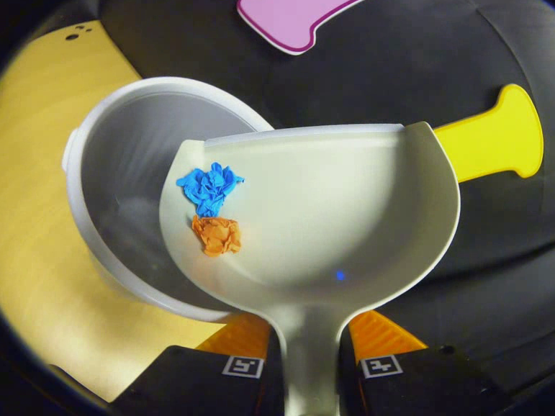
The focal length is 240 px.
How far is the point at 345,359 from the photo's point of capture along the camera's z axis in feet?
0.247

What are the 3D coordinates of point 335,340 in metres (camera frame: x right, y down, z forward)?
(0.026, 0.075, 0.094)

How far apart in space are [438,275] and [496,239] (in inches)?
7.28

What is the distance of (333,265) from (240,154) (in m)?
0.128

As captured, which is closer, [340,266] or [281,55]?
[340,266]

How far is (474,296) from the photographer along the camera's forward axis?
36.4cm

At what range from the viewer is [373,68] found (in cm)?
20.7

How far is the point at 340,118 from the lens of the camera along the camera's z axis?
27.3 centimetres

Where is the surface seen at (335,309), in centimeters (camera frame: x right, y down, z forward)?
(3.1, 6.6, 11.8)

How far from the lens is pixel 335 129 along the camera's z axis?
0.179 meters

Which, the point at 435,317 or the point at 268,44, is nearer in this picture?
the point at 268,44

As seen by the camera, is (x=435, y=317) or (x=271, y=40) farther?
(x=435, y=317)

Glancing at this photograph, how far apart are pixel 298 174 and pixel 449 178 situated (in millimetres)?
114

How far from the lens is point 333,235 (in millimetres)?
160

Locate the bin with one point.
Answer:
(136, 173)

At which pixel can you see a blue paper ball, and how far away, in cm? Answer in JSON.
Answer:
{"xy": [209, 186], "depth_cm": 18.7}

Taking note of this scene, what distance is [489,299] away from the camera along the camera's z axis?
1.072 ft

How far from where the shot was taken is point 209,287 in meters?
0.120

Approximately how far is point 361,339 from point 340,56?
0.307 m
